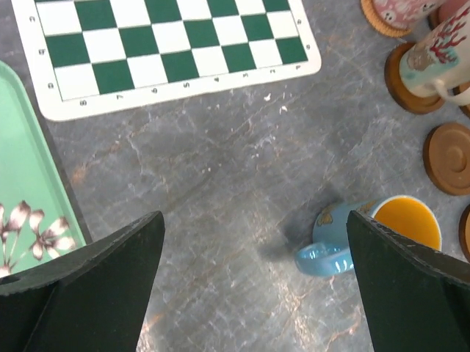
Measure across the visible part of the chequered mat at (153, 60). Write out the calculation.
True span ≈ 33.7 cm
Endpoints: (28, 60), (319, 60)
Apparent span = 319 − 28 = 291 px
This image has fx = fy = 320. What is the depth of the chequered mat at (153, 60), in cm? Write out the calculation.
Depth = focal length × true span / apparent span = 320 × 33.7 / 291 = 37.1 cm
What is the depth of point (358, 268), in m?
0.130
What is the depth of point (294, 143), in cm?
40.1
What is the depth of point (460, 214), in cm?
46.4
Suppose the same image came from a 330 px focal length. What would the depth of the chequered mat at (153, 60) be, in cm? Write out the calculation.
Depth = focal length × true span / apparent span = 330 × 33.7 / 291 = 38.2 cm
